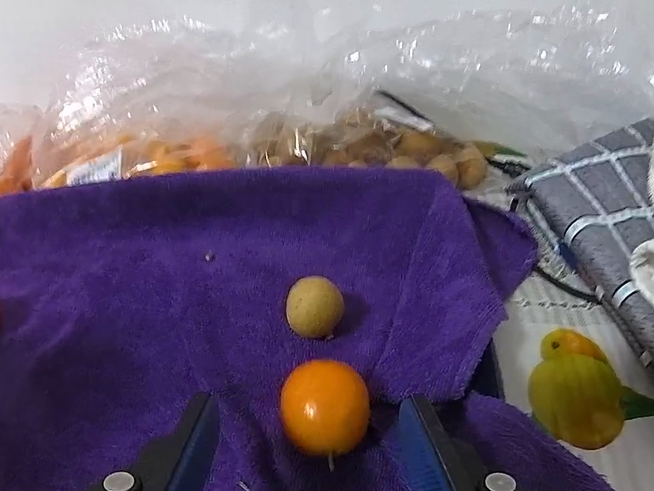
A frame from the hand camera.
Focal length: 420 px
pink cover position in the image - not in view
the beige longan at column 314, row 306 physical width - 2.4 centimeters
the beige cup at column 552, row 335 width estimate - not found
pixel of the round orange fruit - column 323, row 407
